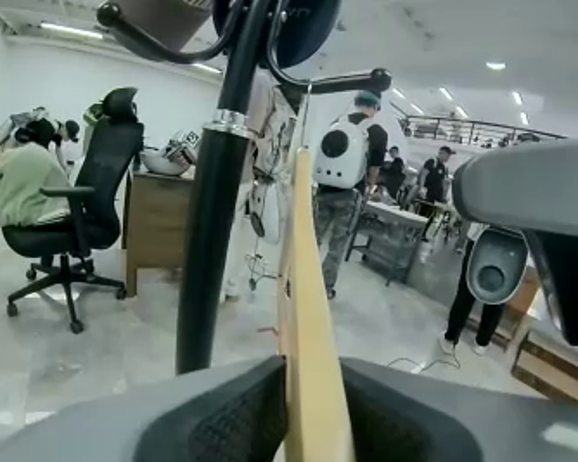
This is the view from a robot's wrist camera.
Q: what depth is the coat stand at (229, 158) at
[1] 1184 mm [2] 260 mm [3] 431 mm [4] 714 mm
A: 2
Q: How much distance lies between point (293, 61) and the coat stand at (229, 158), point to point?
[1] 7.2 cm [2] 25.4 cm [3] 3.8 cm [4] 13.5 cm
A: 4
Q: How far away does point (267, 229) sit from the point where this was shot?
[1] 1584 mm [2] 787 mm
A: 1
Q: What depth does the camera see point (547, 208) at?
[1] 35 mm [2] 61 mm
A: 2
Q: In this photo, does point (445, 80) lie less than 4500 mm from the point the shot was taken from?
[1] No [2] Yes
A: 2
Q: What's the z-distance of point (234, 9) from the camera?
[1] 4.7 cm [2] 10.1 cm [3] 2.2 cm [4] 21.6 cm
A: 4
